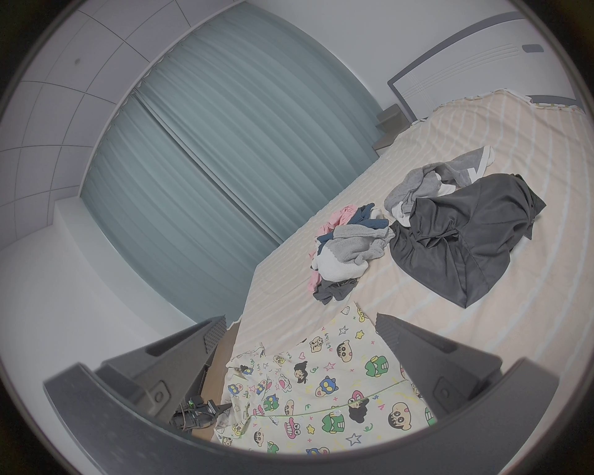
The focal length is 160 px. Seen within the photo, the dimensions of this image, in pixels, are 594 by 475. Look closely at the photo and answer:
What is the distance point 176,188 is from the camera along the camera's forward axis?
1.293m

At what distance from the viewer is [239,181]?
1358 millimetres

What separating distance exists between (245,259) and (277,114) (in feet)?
4.707

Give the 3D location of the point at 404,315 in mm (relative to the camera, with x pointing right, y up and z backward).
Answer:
(226, -164, -276)

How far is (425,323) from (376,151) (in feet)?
5.347

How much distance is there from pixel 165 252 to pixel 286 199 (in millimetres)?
1451

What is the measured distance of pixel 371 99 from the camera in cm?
122.9

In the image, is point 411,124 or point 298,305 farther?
point 411,124

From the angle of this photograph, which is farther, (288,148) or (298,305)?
(288,148)

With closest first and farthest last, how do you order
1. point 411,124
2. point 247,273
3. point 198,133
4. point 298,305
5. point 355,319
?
1. point 355,319
2. point 298,305
3. point 411,124
4. point 198,133
5. point 247,273

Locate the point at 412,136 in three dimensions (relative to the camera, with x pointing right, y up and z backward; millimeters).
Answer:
(737, 639, -771)

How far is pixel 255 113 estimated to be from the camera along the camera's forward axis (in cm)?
117.7

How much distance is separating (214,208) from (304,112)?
48.15 inches

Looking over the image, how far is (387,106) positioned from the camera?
3.824 ft

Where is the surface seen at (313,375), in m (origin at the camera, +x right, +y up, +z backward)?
(0.040, -0.324, -0.303)

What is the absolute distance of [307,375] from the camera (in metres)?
0.314

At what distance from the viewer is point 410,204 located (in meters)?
0.412

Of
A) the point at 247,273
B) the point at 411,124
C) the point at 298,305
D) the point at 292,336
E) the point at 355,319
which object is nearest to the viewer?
the point at 355,319

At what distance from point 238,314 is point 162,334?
93.9 cm

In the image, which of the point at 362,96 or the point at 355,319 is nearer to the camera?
the point at 355,319

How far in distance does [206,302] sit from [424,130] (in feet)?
8.492

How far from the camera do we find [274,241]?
158.2 cm

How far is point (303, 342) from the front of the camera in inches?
15.83
